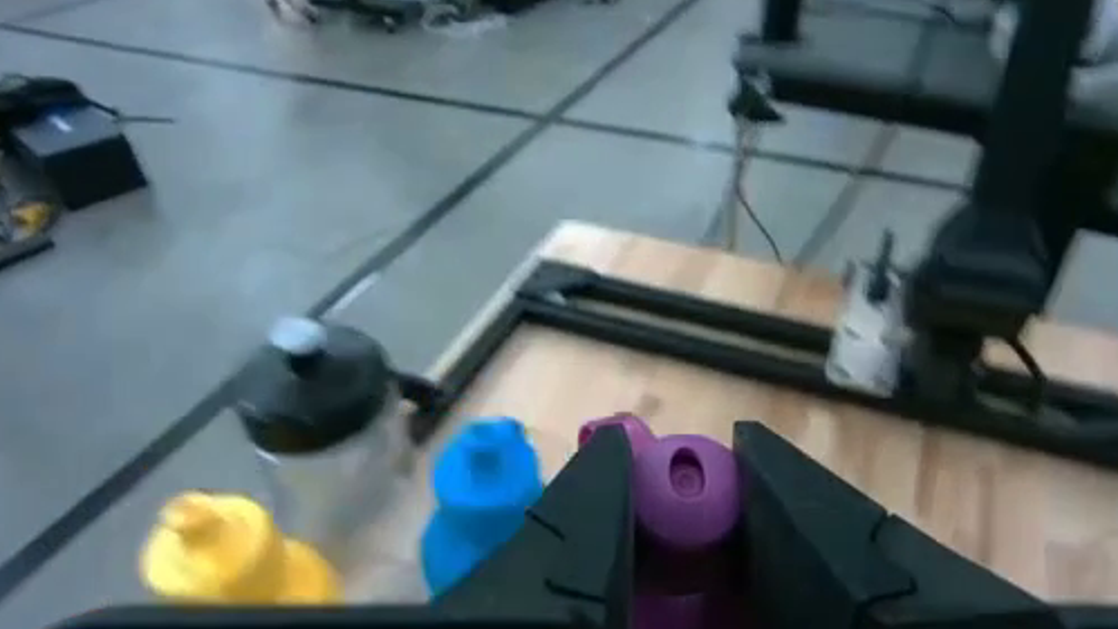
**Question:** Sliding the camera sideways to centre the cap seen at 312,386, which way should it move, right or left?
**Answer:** left

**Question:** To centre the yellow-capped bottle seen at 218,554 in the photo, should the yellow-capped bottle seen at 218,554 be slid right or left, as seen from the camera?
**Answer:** right

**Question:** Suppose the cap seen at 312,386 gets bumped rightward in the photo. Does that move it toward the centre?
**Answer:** yes

